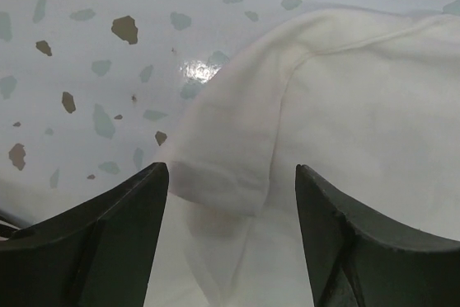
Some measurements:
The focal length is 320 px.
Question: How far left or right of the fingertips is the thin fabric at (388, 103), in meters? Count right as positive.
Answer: 0.09

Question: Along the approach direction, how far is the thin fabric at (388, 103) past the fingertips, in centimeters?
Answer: 4

